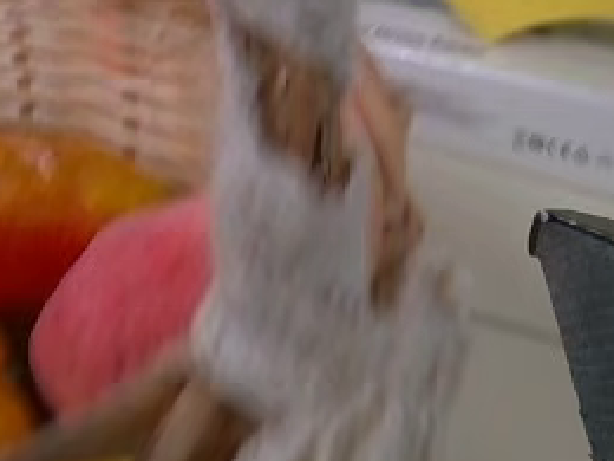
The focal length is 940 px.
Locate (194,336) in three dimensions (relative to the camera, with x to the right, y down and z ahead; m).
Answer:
(-0.013, 0.012, 0.104)

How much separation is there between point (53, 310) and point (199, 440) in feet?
0.334

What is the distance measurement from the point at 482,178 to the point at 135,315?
147 mm

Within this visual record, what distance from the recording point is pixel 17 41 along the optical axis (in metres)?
0.240

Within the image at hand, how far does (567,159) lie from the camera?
291 mm

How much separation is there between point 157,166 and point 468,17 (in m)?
0.118

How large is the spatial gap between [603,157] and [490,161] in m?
0.031

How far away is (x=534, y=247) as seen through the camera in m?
0.107

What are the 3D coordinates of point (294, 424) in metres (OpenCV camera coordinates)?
(-0.002, 0.021, 0.105)

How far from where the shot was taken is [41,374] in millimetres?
194

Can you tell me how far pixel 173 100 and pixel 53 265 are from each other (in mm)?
54

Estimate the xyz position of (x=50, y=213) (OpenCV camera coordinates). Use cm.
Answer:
(-5.9, -0.4, 20.9)

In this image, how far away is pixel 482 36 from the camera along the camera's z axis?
302mm

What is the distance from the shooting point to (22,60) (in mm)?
243

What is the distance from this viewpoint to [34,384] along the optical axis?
19.7cm

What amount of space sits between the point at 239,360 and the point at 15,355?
114mm

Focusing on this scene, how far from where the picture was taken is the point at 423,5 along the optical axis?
0.315 meters

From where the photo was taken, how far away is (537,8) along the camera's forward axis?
292 mm
